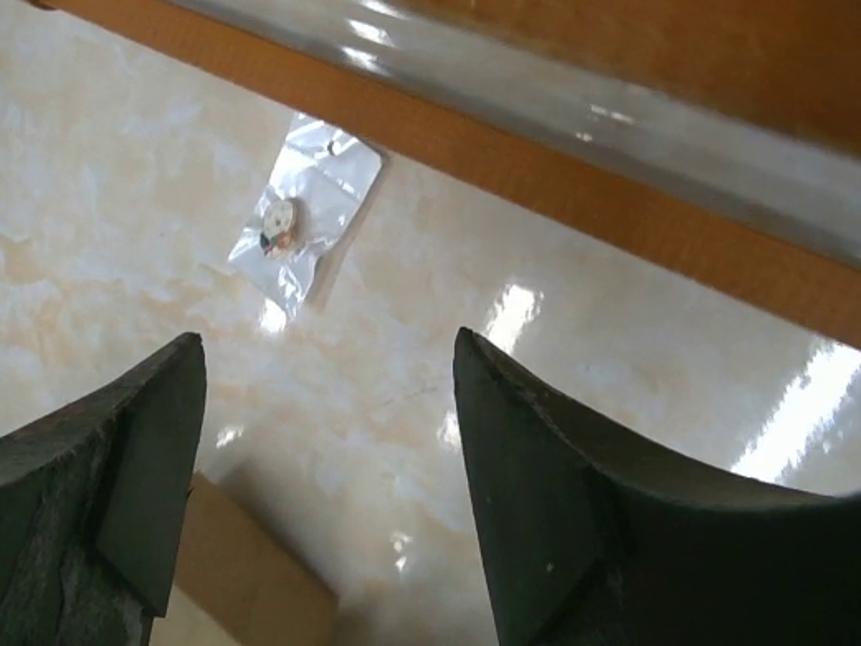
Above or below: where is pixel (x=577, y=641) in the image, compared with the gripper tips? below
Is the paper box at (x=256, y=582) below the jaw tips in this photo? yes
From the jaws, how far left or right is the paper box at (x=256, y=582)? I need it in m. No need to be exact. left: 0.04 m
